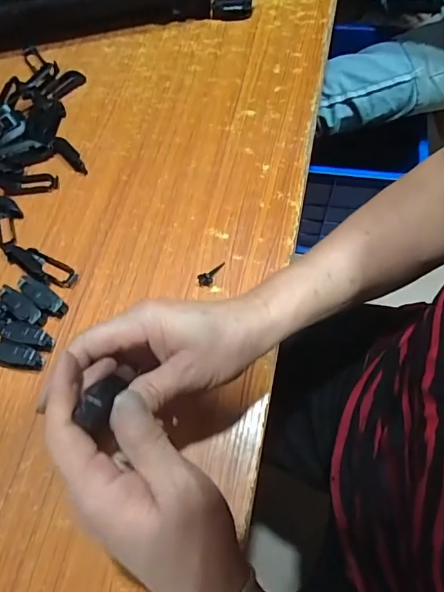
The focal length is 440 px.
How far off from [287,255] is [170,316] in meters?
0.171

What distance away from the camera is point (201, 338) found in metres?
0.269

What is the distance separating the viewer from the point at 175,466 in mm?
226

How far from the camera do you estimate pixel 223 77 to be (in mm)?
504

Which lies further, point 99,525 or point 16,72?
point 16,72

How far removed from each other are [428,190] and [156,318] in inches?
9.08

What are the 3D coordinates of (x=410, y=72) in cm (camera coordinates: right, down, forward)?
(28.7, -33.9, 67.1)

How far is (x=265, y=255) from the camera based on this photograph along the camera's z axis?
1.334ft

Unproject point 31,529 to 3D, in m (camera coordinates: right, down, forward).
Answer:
(-0.139, 0.171, 0.321)

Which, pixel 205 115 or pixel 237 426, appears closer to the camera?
pixel 237 426

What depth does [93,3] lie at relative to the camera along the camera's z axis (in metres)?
0.501

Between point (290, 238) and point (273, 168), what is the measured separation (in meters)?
0.082

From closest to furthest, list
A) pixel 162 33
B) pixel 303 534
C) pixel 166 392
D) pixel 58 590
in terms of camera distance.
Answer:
pixel 166 392
pixel 58 590
pixel 162 33
pixel 303 534

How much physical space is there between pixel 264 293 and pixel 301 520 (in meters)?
0.706

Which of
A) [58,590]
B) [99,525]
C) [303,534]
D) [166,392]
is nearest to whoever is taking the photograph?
[99,525]

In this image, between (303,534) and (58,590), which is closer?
(58,590)

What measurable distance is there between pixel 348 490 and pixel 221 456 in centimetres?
13.2

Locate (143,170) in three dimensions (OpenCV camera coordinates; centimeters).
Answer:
(-8.1, -12.9, 45.4)

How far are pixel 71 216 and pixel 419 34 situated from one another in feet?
1.988

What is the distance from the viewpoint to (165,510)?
21.7cm

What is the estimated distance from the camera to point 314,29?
523 mm

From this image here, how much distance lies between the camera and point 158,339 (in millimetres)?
268

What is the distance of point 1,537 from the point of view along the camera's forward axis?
0.320 meters
